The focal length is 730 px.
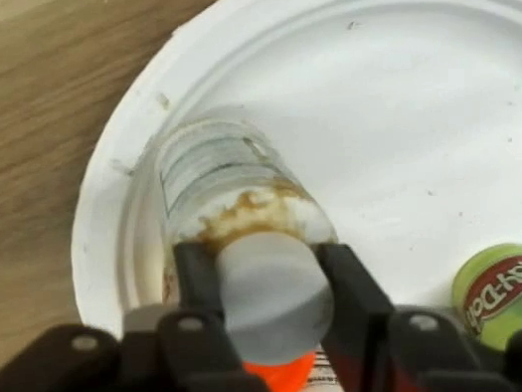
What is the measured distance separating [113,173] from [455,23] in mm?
121

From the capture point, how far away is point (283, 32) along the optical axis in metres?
0.231

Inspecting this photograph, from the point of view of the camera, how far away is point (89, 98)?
0.242 meters

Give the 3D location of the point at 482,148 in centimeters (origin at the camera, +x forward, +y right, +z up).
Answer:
(27.8, 7.7, 1.7)

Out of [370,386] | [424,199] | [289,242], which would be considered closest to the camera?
[370,386]

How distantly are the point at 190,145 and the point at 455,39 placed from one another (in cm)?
9.8

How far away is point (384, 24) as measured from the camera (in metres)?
0.247

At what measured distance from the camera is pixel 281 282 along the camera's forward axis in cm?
15.6

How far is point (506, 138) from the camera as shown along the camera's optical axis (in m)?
0.277

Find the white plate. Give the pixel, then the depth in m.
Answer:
(468, 119), 0.272 m

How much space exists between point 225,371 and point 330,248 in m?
0.065

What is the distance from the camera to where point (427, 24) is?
9.83 inches

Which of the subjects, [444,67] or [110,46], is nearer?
[110,46]

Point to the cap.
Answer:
[275,302]

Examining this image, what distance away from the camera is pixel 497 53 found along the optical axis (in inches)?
10.21

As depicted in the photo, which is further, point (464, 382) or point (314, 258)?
point (314, 258)

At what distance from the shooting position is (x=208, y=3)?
23.6cm

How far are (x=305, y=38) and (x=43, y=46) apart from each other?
0.086m

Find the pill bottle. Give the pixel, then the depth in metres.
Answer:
(239, 182), 0.181 metres

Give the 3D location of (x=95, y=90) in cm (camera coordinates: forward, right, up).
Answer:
(24.1, -5.6, 3.6)
